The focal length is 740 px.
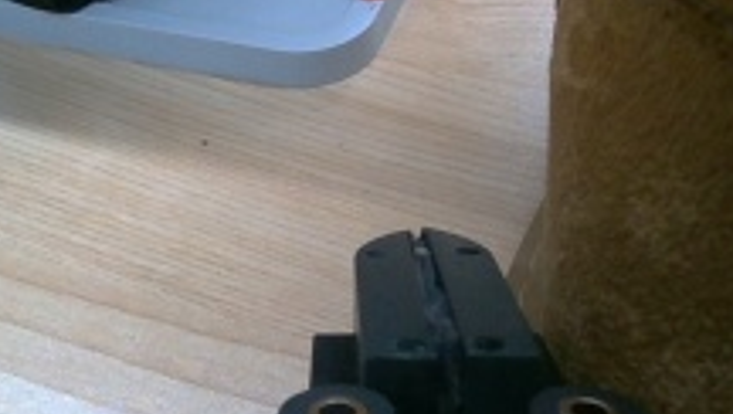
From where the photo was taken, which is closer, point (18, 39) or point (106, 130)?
point (106, 130)

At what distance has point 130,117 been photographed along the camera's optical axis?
0.680 ft

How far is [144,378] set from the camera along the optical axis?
0.15 meters

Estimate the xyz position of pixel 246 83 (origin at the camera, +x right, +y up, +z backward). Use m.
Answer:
(-0.035, 0.036, -0.215)

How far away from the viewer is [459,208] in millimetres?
180

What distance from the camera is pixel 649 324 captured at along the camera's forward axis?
3.14 inches

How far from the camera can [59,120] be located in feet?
0.68

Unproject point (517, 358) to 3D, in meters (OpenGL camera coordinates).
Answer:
(0.016, -0.016, -0.077)

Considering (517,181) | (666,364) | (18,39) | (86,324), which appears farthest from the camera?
(18,39)

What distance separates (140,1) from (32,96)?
0.144ft

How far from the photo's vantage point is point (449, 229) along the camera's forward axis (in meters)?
0.18

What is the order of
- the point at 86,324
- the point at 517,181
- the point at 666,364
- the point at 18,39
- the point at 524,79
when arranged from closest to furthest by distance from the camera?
1. the point at 666,364
2. the point at 86,324
3. the point at 517,181
4. the point at 524,79
5. the point at 18,39

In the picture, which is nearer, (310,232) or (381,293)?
(381,293)

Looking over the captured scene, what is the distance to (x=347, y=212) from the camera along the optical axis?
0.18m

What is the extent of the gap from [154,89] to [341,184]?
0.07 metres

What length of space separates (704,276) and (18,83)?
19.9 centimetres

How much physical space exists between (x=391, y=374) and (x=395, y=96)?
0.463ft

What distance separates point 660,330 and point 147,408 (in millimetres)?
106

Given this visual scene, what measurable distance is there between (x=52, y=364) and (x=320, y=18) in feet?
0.40

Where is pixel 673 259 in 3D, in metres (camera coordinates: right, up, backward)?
(0.039, -0.007, -0.094)

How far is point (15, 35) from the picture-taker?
0.23 meters

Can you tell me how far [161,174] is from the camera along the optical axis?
19.2cm

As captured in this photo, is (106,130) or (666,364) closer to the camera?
(666,364)
